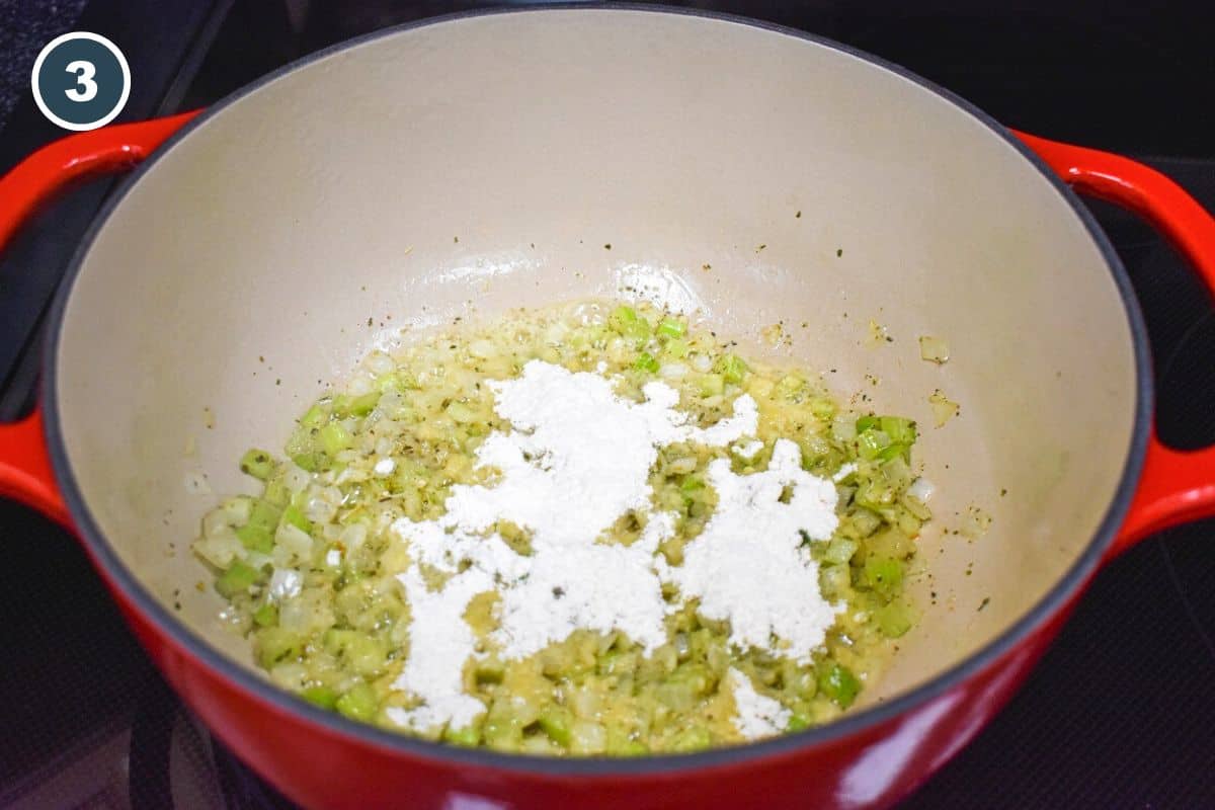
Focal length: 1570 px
Can I get the width of the white flour at <565, 524>?
11.1 cm
At what distance from the camera does the white flour at <565, 524> appear?
42.9 cm
Tell me the actual length of the sautéed vegetable mixture.
19.9 cm
Kindly provide the distance between the sautéed vegetable mixture at <576, 543> and the white flour at <565, 524>.
0.7 cm
